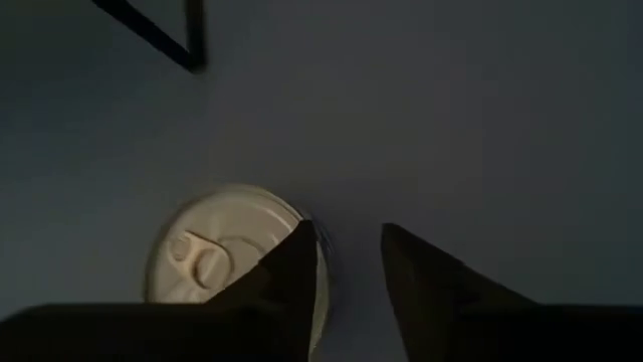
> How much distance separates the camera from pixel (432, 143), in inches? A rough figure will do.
6 inches
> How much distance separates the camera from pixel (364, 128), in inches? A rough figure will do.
7 inches
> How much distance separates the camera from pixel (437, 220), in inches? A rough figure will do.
6 inches
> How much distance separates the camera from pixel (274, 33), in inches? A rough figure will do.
8 inches
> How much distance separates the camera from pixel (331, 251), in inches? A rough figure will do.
7 inches
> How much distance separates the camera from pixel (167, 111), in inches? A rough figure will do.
8 inches
